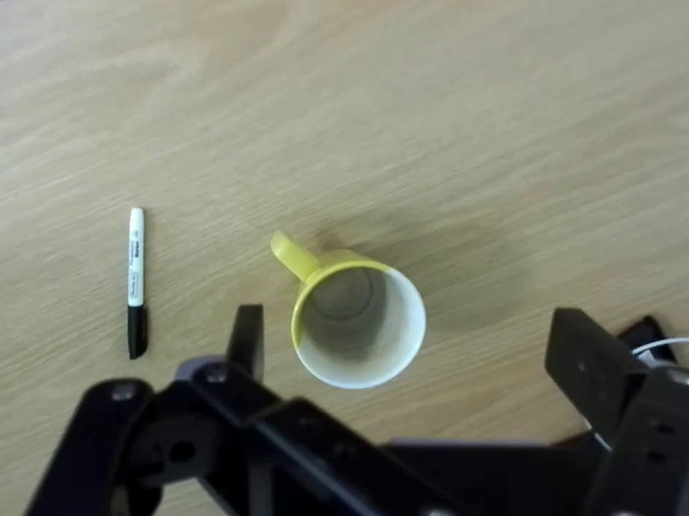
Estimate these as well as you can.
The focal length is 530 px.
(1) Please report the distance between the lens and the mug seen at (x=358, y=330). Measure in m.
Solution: 0.464m
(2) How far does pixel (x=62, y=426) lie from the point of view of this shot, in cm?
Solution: 47.4cm
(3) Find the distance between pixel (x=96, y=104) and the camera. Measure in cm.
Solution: 40.7cm
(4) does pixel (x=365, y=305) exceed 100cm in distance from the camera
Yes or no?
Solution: no
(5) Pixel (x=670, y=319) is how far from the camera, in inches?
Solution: 21.0in
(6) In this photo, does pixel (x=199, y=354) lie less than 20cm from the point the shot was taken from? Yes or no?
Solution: no
